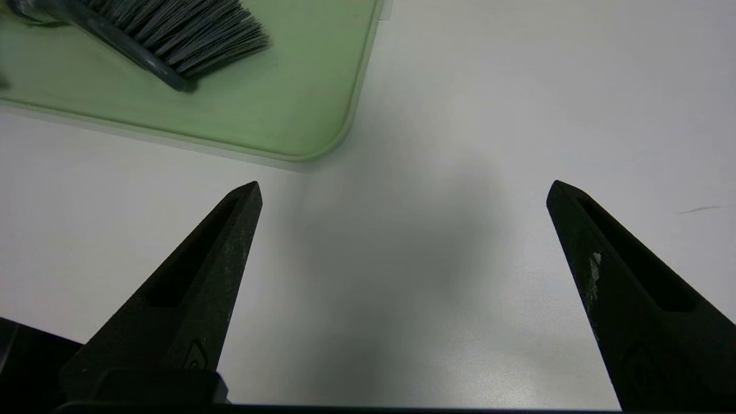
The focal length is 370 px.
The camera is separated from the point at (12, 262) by 10.1 inches.
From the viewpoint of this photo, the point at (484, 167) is 8.6 inches away.
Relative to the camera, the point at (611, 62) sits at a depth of 8.6 inches.
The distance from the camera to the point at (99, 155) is 10.3 inches.
